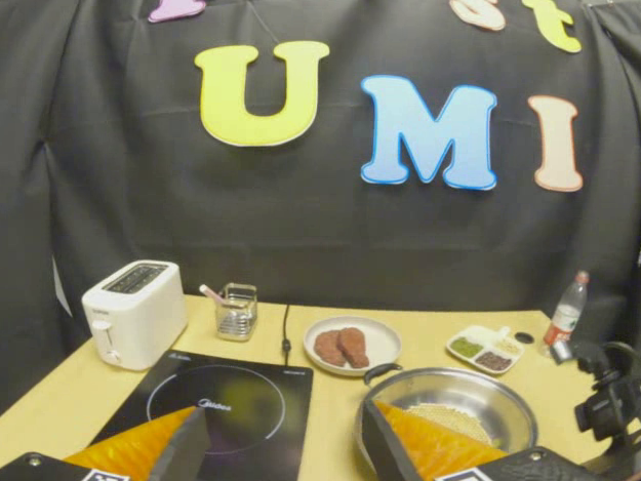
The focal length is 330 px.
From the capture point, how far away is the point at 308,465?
0.950 feet

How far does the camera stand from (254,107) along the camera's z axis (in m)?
0.57

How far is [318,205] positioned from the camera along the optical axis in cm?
62.8

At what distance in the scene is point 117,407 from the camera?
1.097 feet

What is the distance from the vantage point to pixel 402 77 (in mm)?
555

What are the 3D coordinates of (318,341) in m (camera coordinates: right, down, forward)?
(-0.001, 0.199, 0.549)

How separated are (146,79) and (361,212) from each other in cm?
56.6

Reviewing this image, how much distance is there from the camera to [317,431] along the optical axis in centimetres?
35.0

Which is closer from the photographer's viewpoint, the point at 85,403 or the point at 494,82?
the point at 85,403

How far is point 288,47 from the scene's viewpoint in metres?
0.54

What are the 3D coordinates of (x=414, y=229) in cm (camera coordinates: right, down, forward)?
(19.0, -2.6, 64.1)

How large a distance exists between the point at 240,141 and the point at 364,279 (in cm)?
40.0

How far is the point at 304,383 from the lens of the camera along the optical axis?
429mm

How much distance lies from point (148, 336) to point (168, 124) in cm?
47.4

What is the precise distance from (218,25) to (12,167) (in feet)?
2.03

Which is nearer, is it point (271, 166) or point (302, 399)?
point (302, 399)

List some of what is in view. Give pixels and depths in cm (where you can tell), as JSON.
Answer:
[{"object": "white toaster", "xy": [135, 315], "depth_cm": 42.3}, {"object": "bottle", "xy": [565, 313]}, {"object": "small wire holder", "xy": [237, 312]}]

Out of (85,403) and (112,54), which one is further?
(112,54)
